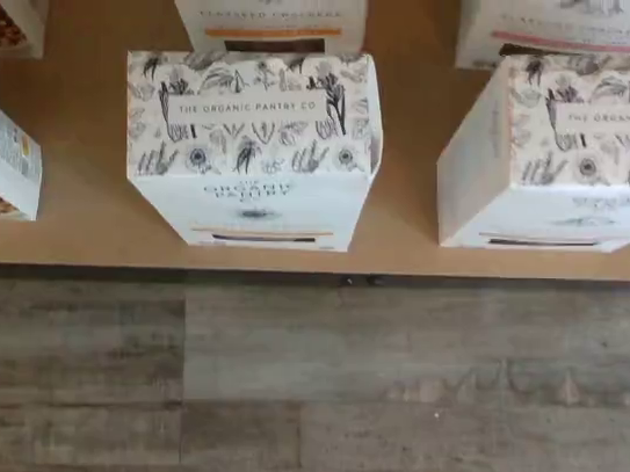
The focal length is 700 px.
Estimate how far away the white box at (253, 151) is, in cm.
34.0
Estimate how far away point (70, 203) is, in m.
0.53
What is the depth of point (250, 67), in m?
0.34
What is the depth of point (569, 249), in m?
0.49
